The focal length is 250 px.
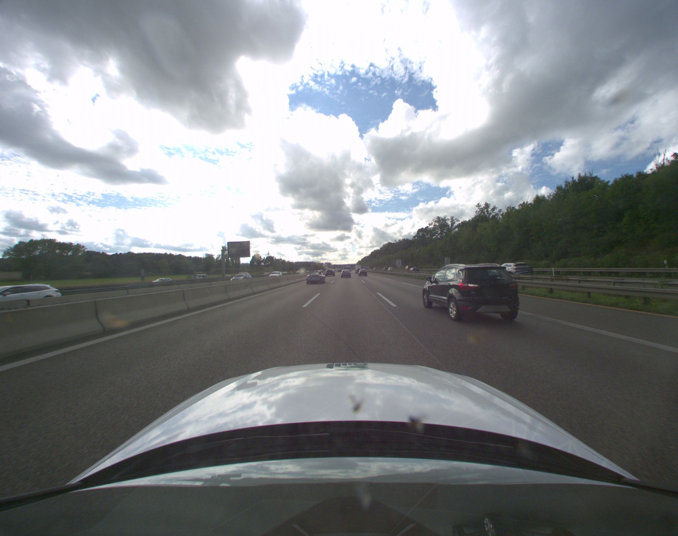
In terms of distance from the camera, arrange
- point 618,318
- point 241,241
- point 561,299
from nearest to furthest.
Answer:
1. point 618,318
2. point 561,299
3. point 241,241

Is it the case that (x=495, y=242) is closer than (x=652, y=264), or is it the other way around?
(x=652, y=264)

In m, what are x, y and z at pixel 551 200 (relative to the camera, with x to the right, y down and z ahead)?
(29.45, -9.22, 36.03)

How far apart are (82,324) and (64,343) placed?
0.79 meters

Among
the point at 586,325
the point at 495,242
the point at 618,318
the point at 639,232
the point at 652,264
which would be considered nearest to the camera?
the point at 586,325

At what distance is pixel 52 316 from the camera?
5618 millimetres

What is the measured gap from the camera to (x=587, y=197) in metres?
29.6

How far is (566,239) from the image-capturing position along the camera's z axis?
28.6 meters

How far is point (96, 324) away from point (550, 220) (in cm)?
4298

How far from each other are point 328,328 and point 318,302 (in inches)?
209

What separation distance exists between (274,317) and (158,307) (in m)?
4.19

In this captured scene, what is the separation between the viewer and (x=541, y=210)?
36.4m

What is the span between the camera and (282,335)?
5.89 meters

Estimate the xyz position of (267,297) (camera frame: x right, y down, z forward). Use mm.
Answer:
(-4295, 1733, 14326)

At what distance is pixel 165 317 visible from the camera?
337 inches

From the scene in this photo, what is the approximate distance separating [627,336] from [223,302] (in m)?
13.7

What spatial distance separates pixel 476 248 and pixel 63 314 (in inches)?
2199

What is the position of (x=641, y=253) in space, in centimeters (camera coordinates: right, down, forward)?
(2631, -112, 2244)

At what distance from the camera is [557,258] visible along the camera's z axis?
30263 millimetres

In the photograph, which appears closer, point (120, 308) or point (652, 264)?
point (120, 308)

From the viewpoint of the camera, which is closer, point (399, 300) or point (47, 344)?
point (47, 344)

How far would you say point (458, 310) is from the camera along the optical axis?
23.4 feet

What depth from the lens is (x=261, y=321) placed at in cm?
754
